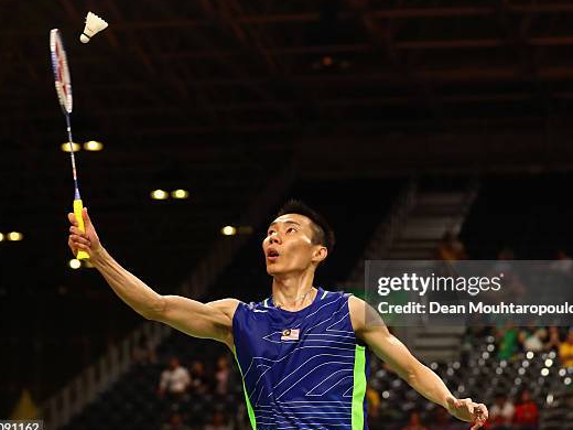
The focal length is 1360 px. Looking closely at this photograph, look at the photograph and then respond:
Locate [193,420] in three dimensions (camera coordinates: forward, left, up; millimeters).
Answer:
(20247, 1387, -3062)

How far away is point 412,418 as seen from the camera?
1715 cm

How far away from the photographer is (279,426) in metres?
5.20

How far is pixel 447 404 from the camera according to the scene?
5042 mm

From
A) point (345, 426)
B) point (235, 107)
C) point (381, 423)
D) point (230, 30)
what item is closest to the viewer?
point (345, 426)

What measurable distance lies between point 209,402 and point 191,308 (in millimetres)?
15028

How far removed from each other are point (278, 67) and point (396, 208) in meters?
4.77

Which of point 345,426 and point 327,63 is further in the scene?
point 327,63

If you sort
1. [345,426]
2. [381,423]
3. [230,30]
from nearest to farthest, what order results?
[345,426], [381,423], [230,30]

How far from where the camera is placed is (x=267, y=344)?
17.5 ft

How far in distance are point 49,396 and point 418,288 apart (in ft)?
87.3

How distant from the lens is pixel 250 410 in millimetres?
5364

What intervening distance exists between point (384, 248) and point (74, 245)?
21.1 metres

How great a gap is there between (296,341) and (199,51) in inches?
737

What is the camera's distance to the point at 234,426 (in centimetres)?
1969

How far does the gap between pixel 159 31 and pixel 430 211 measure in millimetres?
7647

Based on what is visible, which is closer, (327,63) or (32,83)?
(327,63)

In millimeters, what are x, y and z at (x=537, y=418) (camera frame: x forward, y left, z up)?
(17422, -3224, -2615)

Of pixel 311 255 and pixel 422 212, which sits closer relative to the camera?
pixel 311 255

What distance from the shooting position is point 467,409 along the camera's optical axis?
4.93 m

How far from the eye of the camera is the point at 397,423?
722 inches

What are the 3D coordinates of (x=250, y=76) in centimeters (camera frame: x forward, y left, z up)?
(2505, 66, 255)

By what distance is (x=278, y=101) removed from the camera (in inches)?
1050
